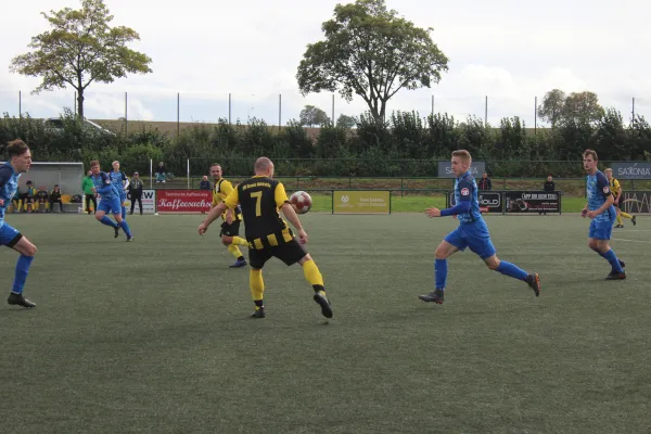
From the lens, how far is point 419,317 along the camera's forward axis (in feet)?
26.4

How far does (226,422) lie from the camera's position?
14.6 ft

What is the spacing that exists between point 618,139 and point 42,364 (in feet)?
183

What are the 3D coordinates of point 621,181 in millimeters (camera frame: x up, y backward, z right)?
(2182, -45344, 18295)

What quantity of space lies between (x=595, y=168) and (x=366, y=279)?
3.81 metres

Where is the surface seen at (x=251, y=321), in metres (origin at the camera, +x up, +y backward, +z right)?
(-1.11, -7.75, -0.79)

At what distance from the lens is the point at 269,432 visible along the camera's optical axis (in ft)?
14.1

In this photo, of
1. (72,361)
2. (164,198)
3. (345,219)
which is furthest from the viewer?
(164,198)

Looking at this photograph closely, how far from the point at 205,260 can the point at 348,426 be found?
9877 mm

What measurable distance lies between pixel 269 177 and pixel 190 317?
178 cm

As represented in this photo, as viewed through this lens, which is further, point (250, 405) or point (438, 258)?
point (438, 258)

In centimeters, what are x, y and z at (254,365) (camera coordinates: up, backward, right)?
(-119, -589, -57)

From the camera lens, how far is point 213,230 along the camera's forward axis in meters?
22.4

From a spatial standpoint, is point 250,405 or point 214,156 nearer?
point 250,405

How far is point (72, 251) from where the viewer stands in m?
15.8

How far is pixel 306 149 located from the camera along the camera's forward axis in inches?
2311

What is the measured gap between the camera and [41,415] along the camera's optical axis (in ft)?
15.1

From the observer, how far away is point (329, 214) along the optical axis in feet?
113

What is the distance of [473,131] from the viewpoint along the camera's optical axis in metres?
58.6

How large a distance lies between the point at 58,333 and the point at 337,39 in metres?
59.3

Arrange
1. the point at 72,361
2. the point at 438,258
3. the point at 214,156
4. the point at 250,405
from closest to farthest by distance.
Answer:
the point at 250,405 < the point at 72,361 < the point at 438,258 < the point at 214,156

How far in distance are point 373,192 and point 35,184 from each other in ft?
56.6

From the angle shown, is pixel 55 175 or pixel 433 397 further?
pixel 55 175
